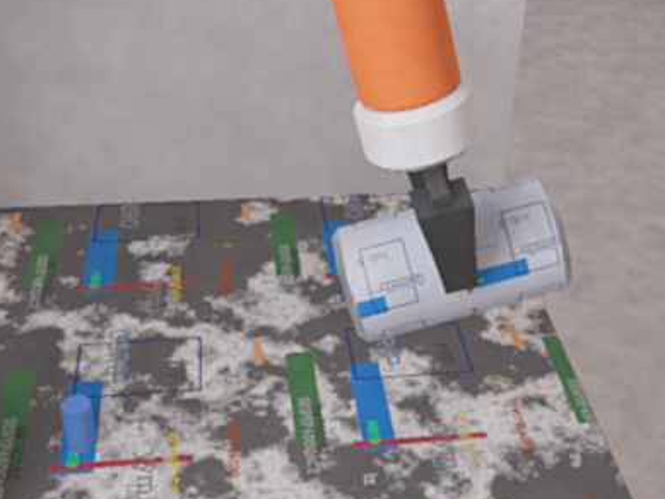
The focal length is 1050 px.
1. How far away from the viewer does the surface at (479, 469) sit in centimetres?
68.9
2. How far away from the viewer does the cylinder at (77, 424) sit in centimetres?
68.6
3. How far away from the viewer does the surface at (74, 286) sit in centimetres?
85.4
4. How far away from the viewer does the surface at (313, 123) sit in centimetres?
93.7
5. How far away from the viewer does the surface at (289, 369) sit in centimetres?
77.1
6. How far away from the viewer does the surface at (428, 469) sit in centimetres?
68.9
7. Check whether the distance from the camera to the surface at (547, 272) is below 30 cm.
no
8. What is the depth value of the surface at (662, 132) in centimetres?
264.3
